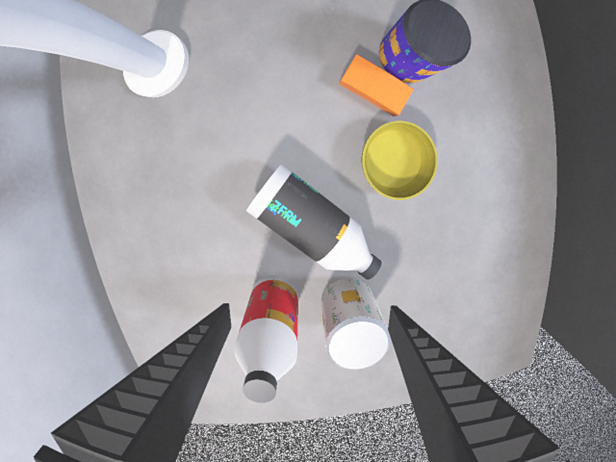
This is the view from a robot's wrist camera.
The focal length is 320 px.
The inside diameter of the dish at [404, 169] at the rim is 4 inches.
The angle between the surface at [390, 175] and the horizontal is 0°.
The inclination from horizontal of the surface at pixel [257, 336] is 62°.
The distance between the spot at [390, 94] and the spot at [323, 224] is 7 inches.
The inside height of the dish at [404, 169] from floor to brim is 1 inch.
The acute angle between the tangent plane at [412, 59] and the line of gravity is 0°.
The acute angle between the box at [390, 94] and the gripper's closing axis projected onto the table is 29°.
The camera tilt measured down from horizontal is 74°.
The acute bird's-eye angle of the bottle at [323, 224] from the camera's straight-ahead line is 49°.
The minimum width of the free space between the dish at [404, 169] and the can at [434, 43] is 2 inches.
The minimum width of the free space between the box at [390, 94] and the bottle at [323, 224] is 5 inches.
